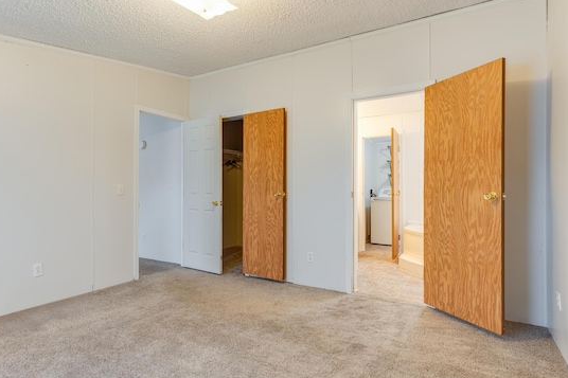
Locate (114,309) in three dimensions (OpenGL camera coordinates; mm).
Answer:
(-1561, -1115, -3069)

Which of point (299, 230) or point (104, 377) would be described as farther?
point (299, 230)

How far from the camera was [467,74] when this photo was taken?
2.69 meters

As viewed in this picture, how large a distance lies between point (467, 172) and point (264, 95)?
242cm

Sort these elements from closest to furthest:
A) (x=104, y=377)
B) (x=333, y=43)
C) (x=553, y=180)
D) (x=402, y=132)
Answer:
(x=104, y=377)
(x=553, y=180)
(x=333, y=43)
(x=402, y=132)

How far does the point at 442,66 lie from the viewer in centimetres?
308

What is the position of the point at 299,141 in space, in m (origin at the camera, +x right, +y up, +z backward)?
(0.17, 0.54, -3.87)

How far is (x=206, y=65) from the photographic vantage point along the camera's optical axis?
166 inches

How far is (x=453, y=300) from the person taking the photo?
9.26ft

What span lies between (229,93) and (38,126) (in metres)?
2.14

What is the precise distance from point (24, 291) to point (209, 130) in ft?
8.58

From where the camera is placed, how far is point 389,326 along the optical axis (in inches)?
107

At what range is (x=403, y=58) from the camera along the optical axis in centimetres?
326

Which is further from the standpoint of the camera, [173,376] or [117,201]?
[117,201]

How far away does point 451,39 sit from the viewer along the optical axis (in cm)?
303

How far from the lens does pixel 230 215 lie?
607 centimetres

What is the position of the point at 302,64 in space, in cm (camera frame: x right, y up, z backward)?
(21, 141, -383)

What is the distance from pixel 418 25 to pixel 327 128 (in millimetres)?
1256

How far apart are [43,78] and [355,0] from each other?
119 inches

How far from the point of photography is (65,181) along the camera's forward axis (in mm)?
3449

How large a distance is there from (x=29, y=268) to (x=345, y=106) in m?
3.53

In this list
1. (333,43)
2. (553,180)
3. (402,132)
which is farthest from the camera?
(402,132)

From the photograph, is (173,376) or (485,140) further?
(485,140)
